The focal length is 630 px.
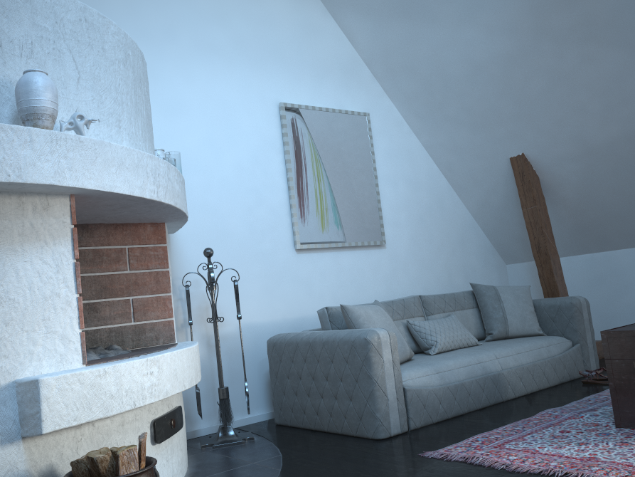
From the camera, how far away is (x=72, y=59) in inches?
110

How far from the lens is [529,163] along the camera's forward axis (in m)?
5.51

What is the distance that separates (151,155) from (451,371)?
7.57 feet

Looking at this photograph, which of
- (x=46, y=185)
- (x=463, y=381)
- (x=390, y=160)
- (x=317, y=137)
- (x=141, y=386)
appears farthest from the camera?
(x=390, y=160)

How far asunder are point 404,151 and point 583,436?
10.9 ft

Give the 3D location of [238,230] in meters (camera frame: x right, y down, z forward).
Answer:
(-0.59, -0.06, 4.67)

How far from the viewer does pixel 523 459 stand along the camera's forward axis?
2859mm

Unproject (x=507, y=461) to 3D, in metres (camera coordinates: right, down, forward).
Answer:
(0.85, 1.00, 2.85)

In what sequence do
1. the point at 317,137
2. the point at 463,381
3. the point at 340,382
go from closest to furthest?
1. the point at 340,382
2. the point at 463,381
3. the point at 317,137

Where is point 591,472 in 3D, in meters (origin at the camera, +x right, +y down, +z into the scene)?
(1.10, 0.94, 2.55)

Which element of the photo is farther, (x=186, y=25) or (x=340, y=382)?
(x=186, y=25)

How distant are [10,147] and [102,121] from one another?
0.65 meters

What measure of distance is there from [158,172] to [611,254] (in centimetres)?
437

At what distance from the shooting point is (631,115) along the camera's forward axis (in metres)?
4.73

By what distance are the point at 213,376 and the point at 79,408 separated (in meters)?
2.02

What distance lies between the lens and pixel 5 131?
231 cm

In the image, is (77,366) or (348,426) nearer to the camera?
(77,366)

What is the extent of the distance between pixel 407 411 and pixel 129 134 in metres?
2.19

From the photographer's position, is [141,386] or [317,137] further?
[317,137]

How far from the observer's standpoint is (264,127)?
16.2ft

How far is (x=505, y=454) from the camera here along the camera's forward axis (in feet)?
9.70

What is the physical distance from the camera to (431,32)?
16.9 feet

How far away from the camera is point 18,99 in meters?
2.42
